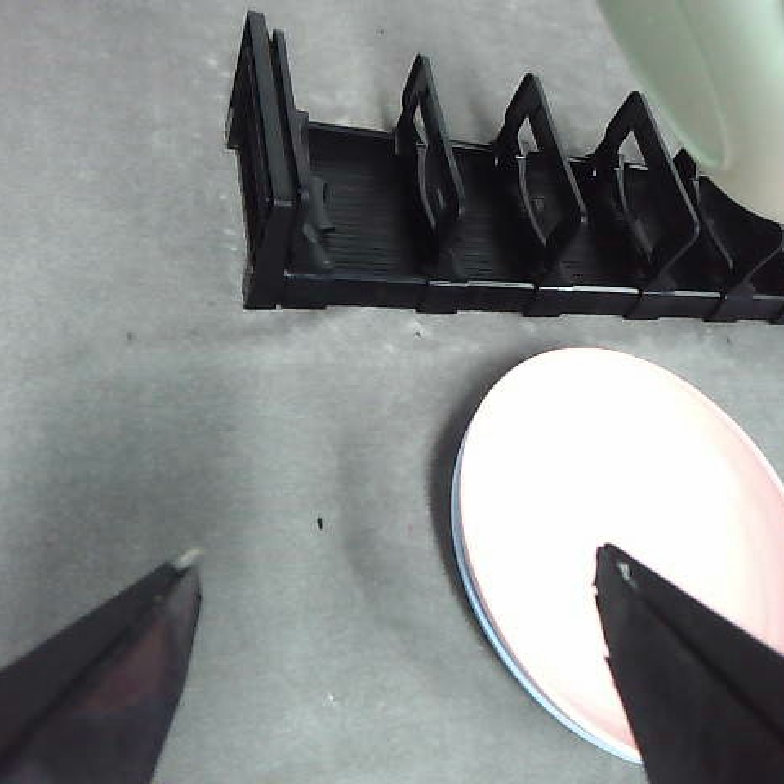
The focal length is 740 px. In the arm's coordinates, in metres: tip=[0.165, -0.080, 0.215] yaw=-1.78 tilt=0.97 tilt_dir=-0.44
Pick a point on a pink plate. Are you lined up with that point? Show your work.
Pink plate: at (592, 448)
Going straight down, the gripper lands at: (239, 741)
Offset right in the picture: about 0.171 m
Offset up in the picture: about 0.150 m
Picture right, in the arm's axes = (cos(yaw), sin(yaw)) = (cos(-1.78), sin(-1.78)) = (-0.208, -0.978)
Picture up, in the arm's axes = (-sin(yaw), cos(yaw)) = (0.978, -0.208)
Move = offset right * picture right + offset up * picture up = 0.171 * (-0.208, -0.978) + 0.150 * (0.978, -0.208) = (0.111, -0.198) m
Target = tip + move = (0.165, -0.080) + (0.111, -0.198) = (0.276, -0.278) m
Distance to move = sqrt(0.111^2 + (-0.198)^2) = 0.227 m
Lined up (within 0.02 m)? 0.227 >= 0.02, so no
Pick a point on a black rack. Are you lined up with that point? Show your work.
Black rack: at (417, 219)
Going straight down, the gripper lands at: (239, 741)
Offset right in the picture: about 0.065 m
Offset up in the picture: about 0.264 m
Picture right, in the arm's axes = (cos(yaw), sin(yaw)) = (cos(-1.78), sin(-1.78)) = (-0.208, -0.978)
Picture up, in the arm's axes = (-sin(yaw), cos(yaw)) = (0.978, -0.208)
Move = offset right * picture right + offset up * picture up = 0.065 * (-0.208, -0.978) + 0.264 * (0.978, -0.208) = (0.245, -0.118) m
Target = tip + move = (0.165, -0.080) + (0.245, -0.118) = (0.410, -0.198) m
Distance to move = sqrt(0.245^2 + (-0.118)^2) = 0.272 m
Lined up (within 0.02 m)? 0.272 >= 0.02, so no
